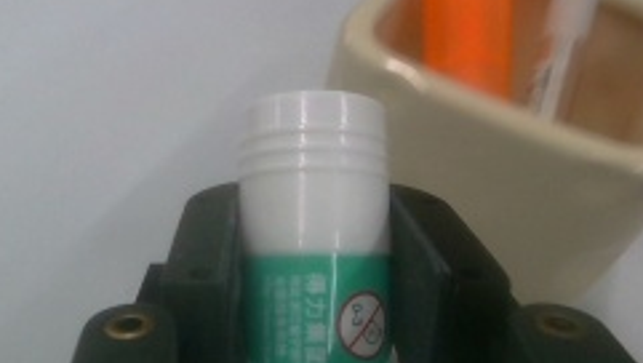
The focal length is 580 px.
Question: Depth to the glue stick @ (316,276), please. In centimeters, please. Reply in plain English.
Answer: Maybe 8 centimeters.

Question: Depth to pixel (566,190), please. In centimeters, please. Reply in plain English.
Answer: Maybe 12 centimeters.

Question: Depth to the orange marker @ (468,20), please. In centimeters, please. Reply in plain English.
Answer: Maybe 17 centimeters.

Question: Depth to pixel (281,236), please. In centimeters, please. Reply in plain English.
Answer: Maybe 8 centimeters.

Question: Depth to pixel (286,57), please. In centimeters, please. Reply in plain English.
Answer: Maybe 31 centimeters.

Question: Depth to pixel (92,284), please. In centimeters, please. Reply in plain English.
Answer: Maybe 20 centimeters.

Question: I want to know how far pixel (489,22) is from the camera. In centimeters, please. Reply in plain English.
Answer: Estimated at 17 centimeters.

